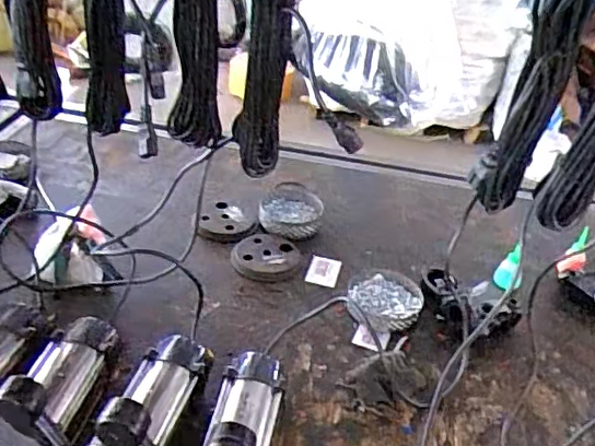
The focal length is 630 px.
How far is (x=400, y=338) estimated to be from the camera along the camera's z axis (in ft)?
3.48

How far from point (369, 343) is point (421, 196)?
0.49 metres

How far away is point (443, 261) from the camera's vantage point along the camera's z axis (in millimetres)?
1199

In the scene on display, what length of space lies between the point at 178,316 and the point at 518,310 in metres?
0.59

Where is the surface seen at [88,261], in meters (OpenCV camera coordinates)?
(-0.358, 0.066, 1.072)

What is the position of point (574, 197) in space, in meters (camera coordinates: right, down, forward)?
(0.365, -0.034, 0.826)

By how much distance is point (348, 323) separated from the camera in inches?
42.67

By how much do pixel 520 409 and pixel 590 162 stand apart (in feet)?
1.33

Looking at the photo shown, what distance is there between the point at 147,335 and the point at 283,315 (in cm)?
23.1

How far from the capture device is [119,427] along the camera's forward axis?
698 millimetres

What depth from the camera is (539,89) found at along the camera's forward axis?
76.6 centimetres

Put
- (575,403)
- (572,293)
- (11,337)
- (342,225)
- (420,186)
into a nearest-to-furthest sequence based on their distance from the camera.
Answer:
1. (11,337)
2. (575,403)
3. (572,293)
4. (342,225)
5. (420,186)

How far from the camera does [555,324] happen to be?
1160 millimetres

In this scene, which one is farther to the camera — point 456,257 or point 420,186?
point 420,186

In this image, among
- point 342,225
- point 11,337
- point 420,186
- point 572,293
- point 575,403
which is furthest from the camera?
point 420,186

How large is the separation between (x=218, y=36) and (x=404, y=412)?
1.963ft

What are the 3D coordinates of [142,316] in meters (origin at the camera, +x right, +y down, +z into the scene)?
(-0.261, 0.157, 1.056)

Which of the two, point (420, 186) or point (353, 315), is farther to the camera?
point (420, 186)

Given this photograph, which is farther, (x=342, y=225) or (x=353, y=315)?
(x=342, y=225)

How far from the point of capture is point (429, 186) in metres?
1.50

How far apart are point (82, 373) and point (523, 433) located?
64.9 centimetres

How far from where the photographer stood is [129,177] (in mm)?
1375

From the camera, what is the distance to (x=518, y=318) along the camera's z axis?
43.16 inches
